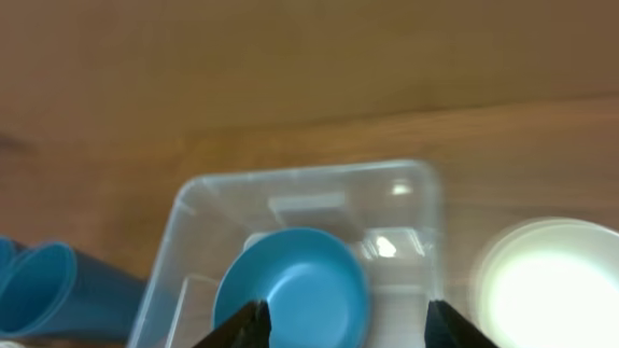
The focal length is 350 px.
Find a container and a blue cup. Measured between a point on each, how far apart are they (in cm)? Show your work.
Container: at (369, 203), depth: about 40.0 cm
Blue cup: at (70, 297), depth: about 32.5 cm
Offset across the image: about 30.0 cm
Depth offset = 40.0 - 32.5 = 7.5 cm
Straight-line distance = sqrt(offset across the image^2 + depth offset^2) = sqrt(30.0^2 + 7.5^2) = 30.9 cm
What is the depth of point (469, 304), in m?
0.39
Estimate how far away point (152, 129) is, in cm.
64.6
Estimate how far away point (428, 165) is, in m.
0.48
